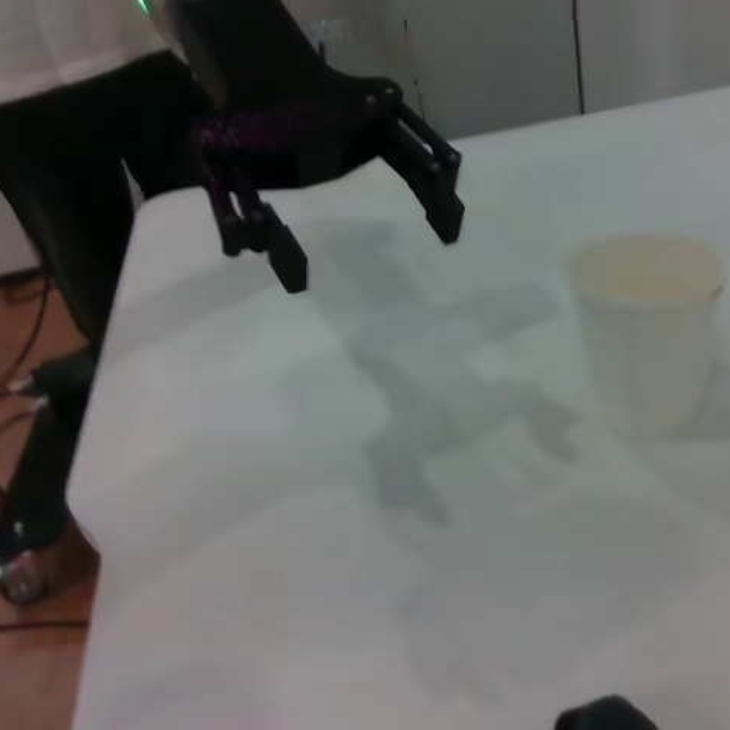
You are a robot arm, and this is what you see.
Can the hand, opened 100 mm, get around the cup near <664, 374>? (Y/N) Y.
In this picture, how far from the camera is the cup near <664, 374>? Maybe 43.0 cm.
